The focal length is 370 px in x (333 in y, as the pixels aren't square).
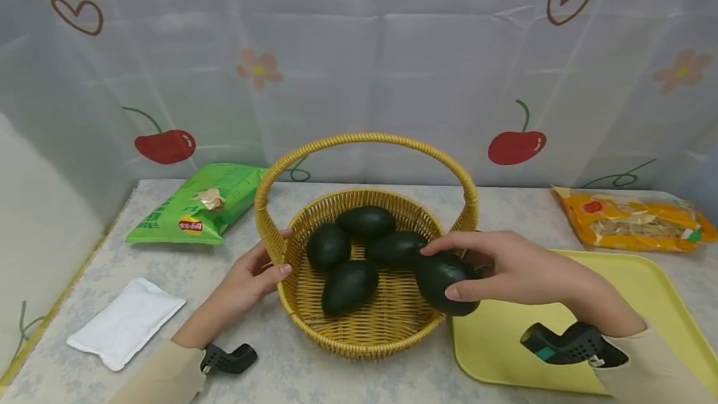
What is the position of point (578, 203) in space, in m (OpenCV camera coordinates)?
(0.360, 0.003, 0.621)

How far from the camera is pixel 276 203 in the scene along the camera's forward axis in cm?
66.3

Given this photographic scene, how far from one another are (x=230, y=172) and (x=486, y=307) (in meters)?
0.452

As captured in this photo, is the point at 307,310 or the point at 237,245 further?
the point at 237,245

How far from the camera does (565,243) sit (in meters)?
0.592

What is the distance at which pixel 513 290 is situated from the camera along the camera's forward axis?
336mm

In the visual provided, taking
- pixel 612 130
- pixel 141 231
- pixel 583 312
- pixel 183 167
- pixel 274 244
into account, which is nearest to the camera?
pixel 583 312

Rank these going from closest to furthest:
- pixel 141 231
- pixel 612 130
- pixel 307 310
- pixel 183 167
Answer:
pixel 307 310
pixel 141 231
pixel 612 130
pixel 183 167

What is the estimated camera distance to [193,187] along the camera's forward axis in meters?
0.589

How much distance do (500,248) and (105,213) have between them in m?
0.611

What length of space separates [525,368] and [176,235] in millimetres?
509

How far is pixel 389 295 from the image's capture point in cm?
52.2

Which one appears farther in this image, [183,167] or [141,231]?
[183,167]

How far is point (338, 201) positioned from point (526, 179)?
362mm

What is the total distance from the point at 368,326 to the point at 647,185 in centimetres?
61.2

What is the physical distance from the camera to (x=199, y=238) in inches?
20.93

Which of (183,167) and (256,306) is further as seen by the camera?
(183,167)

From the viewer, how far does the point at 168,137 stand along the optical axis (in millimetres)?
639

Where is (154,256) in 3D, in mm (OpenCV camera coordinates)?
(-322, 96, 570)

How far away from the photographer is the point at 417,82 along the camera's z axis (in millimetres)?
548

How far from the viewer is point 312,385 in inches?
17.16

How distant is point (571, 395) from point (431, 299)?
0.670 feet

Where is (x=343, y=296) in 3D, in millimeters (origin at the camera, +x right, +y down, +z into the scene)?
(-20, 133, 470)
